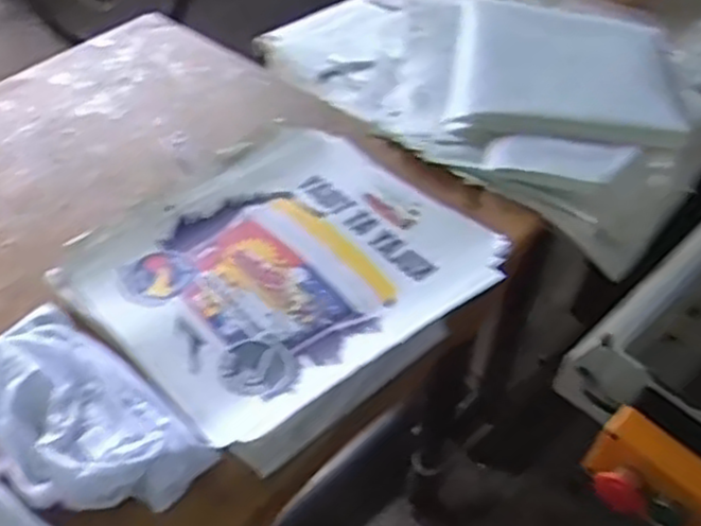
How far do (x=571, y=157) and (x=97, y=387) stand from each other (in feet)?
2.166

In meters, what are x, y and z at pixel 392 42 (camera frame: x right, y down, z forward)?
(0.067, -0.347, 1.305)

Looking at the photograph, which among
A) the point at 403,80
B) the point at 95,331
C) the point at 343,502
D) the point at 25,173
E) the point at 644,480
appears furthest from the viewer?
the point at 343,502

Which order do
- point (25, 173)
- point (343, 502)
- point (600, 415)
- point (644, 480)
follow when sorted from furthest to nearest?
point (343, 502) → point (25, 173) → point (600, 415) → point (644, 480)

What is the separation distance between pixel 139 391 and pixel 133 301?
0.124m

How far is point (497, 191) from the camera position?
1.085 meters

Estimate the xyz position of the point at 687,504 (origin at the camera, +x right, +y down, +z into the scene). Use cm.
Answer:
(26.6, 19.0, 65.4)

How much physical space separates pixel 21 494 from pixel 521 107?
1.073m

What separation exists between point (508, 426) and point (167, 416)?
91.1cm

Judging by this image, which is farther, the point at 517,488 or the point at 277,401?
the point at 517,488

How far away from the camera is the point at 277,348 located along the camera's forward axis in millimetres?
868

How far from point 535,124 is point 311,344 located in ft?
1.505

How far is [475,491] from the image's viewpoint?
1.580 metres

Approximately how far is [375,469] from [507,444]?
25.8 centimetres

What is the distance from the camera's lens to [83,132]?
3.703 feet

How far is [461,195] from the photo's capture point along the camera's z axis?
3.532 ft

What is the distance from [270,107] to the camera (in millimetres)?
1222

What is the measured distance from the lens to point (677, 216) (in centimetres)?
115.9

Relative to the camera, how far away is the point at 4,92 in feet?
3.814

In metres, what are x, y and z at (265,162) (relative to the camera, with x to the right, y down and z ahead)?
(-0.107, -0.127, 1.044)

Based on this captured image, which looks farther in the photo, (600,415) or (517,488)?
(517,488)

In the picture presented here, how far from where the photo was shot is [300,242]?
38.44 inches

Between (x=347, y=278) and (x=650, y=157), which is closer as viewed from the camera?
(x=347, y=278)
